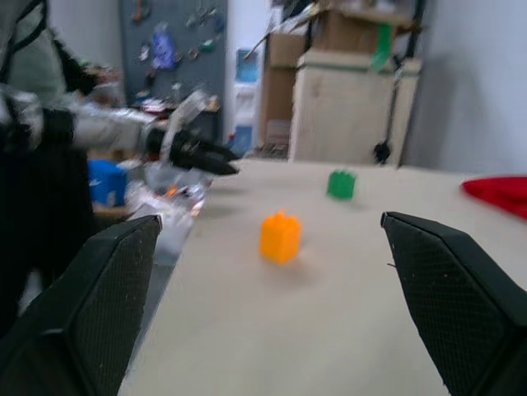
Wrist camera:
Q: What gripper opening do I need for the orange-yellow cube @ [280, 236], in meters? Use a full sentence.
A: A grasp on the orange-yellow cube @ [280, 236] requires a jaw opening of about 0.043 m.
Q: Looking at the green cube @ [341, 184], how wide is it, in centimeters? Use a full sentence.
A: A grasp on the green cube @ [341, 184] requires a jaw opening of about 4.3 cm.
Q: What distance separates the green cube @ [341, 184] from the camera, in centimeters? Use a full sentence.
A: The range from the camera to the green cube @ [341, 184] is 54.0 cm.
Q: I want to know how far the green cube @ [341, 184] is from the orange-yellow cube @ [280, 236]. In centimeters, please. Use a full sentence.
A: Going straight from the green cube @ [341, 184] to the orange-yellow cube @ [280, 236] covers 25.1 cm.
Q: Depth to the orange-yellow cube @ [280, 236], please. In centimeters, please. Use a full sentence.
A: The orange-yellow cube @ [280, 236] lies at roughly 32.5 cm from the camera.
